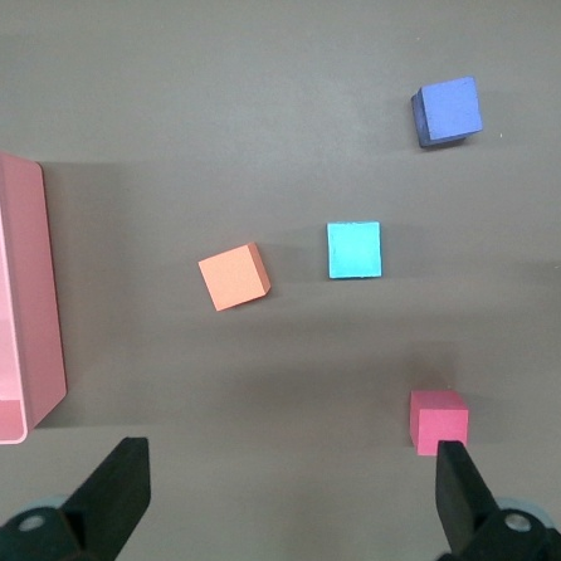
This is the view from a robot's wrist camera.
In a swap of the block located at (237, 279) and the sky-blue foam cube located at (354, 242), is the block located at (237, 279)'s trip across the image toward the right or left? Answer in JSON. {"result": "right"}
If I tell you to grab whichever is farther left in the image, which do you take, the block located at (237, 279) or the sky-blue foam cube located at (354, 242)? Answer in JSON. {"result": "the block"}
